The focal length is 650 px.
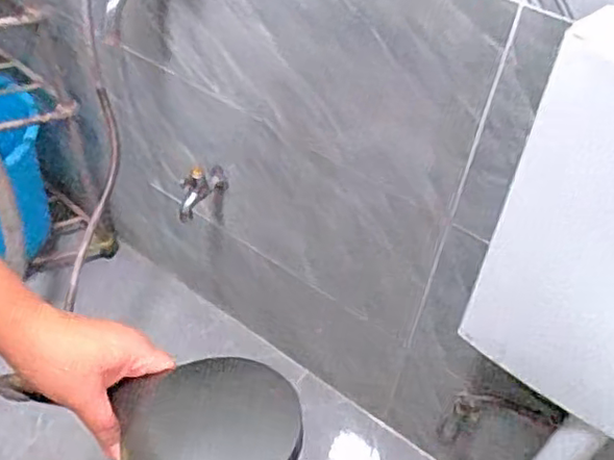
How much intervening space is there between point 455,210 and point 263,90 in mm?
313

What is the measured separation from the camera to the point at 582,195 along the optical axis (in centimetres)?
61.7

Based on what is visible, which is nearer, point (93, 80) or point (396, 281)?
point (396, 281)

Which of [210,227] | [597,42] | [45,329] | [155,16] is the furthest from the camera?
[210,227]

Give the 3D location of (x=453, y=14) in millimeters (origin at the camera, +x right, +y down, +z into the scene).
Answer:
(144, -212, 636)

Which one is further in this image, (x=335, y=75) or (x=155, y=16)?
(x=155, y=16)

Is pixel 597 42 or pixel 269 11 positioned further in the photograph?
pixel 269 11

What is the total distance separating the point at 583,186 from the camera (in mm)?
609

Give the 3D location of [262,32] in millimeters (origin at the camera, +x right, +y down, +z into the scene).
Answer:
(-58, -256, 840)

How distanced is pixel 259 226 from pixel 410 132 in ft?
1.354

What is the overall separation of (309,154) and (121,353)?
20.21 inches

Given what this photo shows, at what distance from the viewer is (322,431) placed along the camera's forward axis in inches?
49.70

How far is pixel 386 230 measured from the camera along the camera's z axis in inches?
35.82

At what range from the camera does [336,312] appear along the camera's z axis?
1.128 meters

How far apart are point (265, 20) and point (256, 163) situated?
24.3cm

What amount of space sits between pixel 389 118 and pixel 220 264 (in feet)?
1.938

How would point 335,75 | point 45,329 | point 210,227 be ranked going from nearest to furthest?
point 45,329
point 335,75
point 210,227

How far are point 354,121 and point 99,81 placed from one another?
0.525 metres

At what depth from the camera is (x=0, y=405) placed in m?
1.247

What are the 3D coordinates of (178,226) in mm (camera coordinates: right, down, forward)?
(-252, -7, 1272)

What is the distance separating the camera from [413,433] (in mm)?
1213

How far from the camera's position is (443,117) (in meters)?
0.736

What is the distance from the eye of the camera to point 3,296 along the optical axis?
0.411 meters
